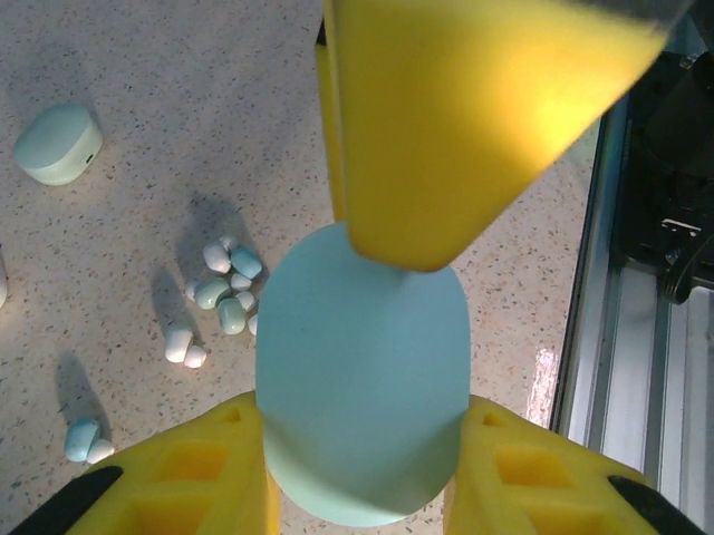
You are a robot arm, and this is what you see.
Which is the more faraway one, the surface at (480, 391) or the surface at (314, 280)? Answer in a sentence.
Answer: Of the surface at (480, 391) and the surface at (314, 280), the one with the larger depth is the surface at (480, 391).
Roughly how far is the surface at (672, 126) from the surface at (480, 391) in the actual scene (inches)? Answer in a sentence.
Answer: The estimated distance from the surface at (480, 391) to the surface at (672, 126) is 8.2 in.
How far away does the surface at (445, 351) sit from the point where this was shot (inches)? Answer in a sentence.
Answer: The camera is separated from the surface at (445, 351) by 3.0 in.
How far off is the surface at (688, 62) from the surface at (445, 351) (inches)? Answer in a sentence.
Answer: The surface at (445, 351) and the surface at (688, 62) sit about 15.5 in from each other.
how far apart the surface at (675, 329) and the surface at (613, 239)
Answer in inches. Answer in a sentence.
Answer: Going straight from the surface at (675, 329) to the surface at (613, 239) covers 2.5 in.
Quick one: the surface at (688, 62) or the surface at (672, 126), which is farther out from the camera? Answer in a sentence.
Answer: Looking at the surface at (672, 126) and the surface at (688, 62), the one further back is the surface at (688, 62).
